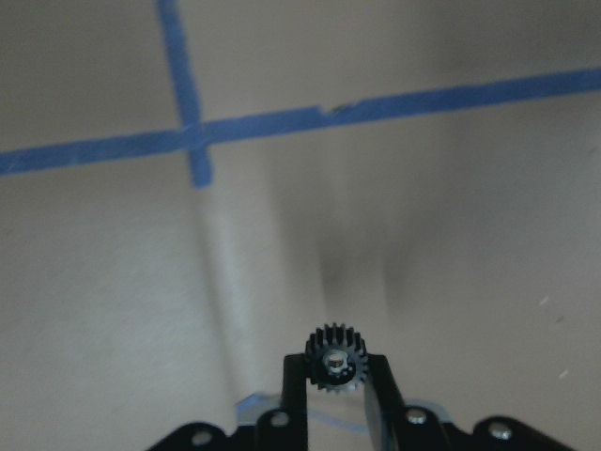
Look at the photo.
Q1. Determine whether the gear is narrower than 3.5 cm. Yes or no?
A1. Yes

